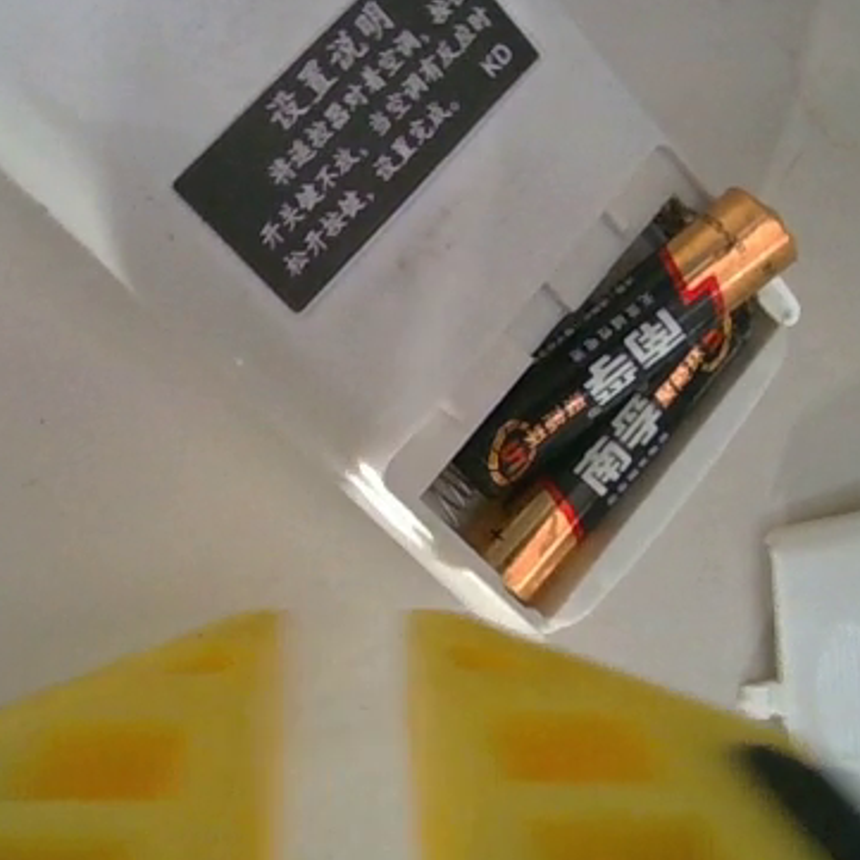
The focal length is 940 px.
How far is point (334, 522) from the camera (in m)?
0.112
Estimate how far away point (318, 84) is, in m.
0.089
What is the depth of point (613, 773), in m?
0.071
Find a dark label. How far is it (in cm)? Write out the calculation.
Location: (313, 167)
Edges: (300, 56), (423, 179)
Span in pixels = sqrt((423 - 300)**2 + (179 - 56)**2) = 174 px
Real span ~ 1.7 cm
Depth = focal length * real span / span in pixels = 940 * 1.7 / 174 = 9.2 cm
